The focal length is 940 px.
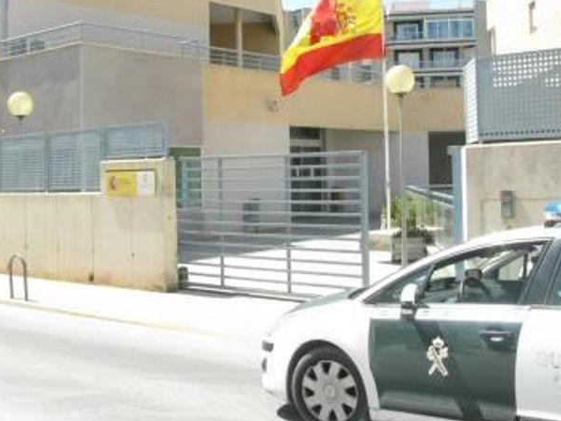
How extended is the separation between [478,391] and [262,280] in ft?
32.2

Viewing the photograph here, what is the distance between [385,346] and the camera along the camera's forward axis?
6.41m

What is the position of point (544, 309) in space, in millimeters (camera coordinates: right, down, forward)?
(1635, 612, 5762)

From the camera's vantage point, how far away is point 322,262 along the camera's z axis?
46.1 ft

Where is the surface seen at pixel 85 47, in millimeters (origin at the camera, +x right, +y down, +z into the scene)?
(-5144, -4290, 24843)

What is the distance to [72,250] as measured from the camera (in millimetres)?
18533

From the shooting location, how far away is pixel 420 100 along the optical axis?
4046 centimetres

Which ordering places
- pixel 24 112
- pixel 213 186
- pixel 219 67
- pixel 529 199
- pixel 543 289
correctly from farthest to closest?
pixel 219 67, pixel 24 112, pixel 213 186, pixel 529 199, pixel 543 289

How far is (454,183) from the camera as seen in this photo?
1298 centimetres

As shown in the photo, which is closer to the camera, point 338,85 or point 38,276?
point 38,276

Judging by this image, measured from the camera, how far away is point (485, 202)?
39.9 feet

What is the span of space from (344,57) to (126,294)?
5557mm

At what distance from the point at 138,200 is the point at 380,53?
4970 millimetres

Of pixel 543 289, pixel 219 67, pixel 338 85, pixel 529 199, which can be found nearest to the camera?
pixel 543 289

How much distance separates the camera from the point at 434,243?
2045 cm

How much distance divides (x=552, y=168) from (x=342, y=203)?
3.32 metres

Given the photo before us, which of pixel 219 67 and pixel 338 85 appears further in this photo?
pixel 338 85

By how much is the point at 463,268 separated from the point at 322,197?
13384 mm

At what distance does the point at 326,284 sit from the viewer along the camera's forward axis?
48.3 ft

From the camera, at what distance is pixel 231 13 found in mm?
35521

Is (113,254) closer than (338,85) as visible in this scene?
Yes

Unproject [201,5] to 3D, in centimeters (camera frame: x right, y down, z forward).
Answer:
(-271, -707, 3238)

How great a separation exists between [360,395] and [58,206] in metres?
13.3
